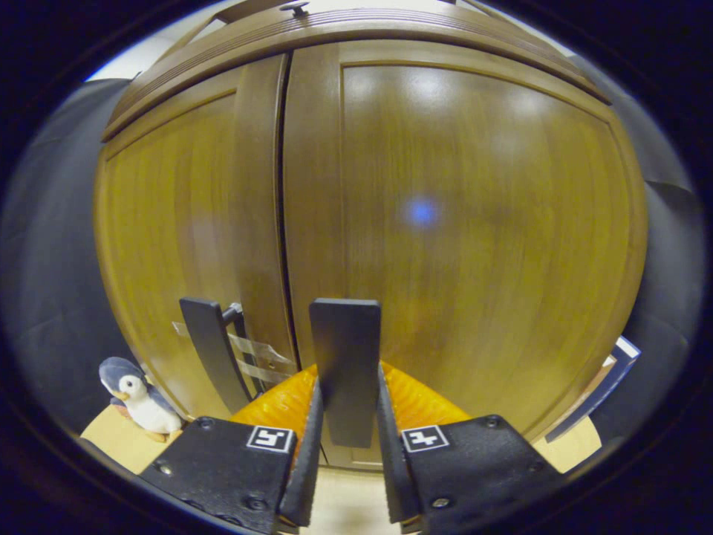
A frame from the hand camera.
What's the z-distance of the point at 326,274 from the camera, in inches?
~5.0 in

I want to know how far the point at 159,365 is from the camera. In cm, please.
~19.8 cm

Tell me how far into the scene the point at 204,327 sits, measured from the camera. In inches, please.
~4.3 in

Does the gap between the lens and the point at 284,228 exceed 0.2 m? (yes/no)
no

